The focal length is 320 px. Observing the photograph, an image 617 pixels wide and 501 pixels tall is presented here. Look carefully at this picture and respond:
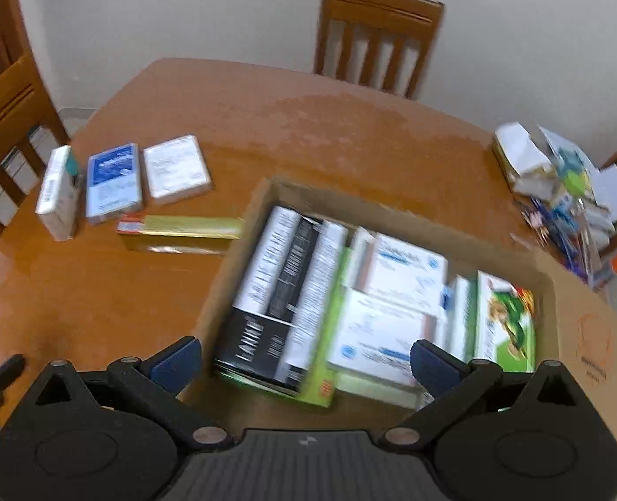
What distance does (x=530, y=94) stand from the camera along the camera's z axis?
887 mm

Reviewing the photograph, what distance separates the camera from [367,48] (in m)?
0.934

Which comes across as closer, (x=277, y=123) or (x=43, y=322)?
(x=43, y=322)

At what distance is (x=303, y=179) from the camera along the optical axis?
16.46 inches

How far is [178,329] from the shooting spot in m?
0.295

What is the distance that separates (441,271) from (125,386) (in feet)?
0.861

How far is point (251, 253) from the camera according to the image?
0.257 m

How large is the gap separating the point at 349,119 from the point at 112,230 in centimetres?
38.9

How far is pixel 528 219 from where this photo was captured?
0.439 meters

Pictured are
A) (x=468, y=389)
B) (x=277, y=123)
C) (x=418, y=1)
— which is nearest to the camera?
(x=468, y=389)

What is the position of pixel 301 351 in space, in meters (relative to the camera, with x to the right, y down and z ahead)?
(-0.005, 0.071, 0.224)

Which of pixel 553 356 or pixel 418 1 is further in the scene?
pixel 418 1

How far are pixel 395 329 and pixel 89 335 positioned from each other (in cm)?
29.6

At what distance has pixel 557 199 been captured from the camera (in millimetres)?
452

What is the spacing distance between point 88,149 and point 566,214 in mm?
806

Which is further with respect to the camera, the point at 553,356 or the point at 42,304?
the point at 42,304

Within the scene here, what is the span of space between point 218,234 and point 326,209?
10.8cm

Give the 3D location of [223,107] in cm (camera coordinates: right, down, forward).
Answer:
(-13.7, -23.4, 48.5)

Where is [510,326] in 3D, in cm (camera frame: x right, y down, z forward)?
(18.2, 6.6, 24.8)

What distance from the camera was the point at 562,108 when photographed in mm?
866

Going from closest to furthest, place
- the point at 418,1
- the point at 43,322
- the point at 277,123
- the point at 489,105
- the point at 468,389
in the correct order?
the point at 468,389
the point at 43,322
the point at 277,123
the point at 418,1
the point at 489,105

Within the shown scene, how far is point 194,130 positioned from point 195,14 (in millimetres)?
926

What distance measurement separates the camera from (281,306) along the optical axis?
0.789 feet
